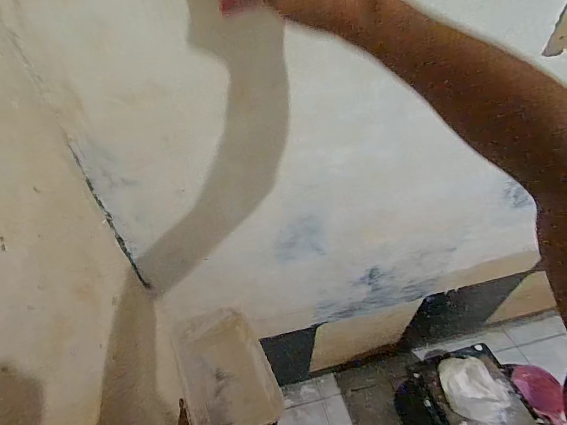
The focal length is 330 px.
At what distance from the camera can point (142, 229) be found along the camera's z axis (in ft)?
1.907

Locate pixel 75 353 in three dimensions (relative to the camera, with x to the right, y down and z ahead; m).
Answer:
(-0.237, 0.159, 0.368)

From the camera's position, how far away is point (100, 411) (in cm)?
40.8

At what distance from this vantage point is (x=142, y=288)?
0.654 m

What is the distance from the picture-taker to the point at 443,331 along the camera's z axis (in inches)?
50.97

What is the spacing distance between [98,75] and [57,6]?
7.6 cm

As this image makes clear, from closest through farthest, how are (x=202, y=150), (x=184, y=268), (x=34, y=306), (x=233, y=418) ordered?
1. (x=34, y=306)
2. (x=233, y=418)
3. (x=202, y=150)
4. (x=184, y=268)

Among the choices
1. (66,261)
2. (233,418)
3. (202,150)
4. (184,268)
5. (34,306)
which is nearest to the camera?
(34,306)

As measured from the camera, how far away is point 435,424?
1092 millimetres

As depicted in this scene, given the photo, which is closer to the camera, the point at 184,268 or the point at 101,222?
the point at 101,222

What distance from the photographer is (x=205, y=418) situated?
0.438 metres

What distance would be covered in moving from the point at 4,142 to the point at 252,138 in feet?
0.993

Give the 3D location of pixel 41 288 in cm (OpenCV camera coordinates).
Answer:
(-24.5, 7.6, 32.1)

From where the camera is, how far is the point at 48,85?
0.360 m

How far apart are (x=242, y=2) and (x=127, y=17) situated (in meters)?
0.134

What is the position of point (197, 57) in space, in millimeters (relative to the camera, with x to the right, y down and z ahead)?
(-108, -195, 394)

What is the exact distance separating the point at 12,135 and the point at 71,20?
139 millimetres

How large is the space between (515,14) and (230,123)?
1.449ft

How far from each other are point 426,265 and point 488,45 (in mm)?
812

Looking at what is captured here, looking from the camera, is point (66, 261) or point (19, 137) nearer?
point (19, 137)

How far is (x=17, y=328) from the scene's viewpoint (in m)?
0.273

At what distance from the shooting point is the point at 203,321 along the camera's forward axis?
521 mm

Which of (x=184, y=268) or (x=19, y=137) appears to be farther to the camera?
(x=184, y=268)
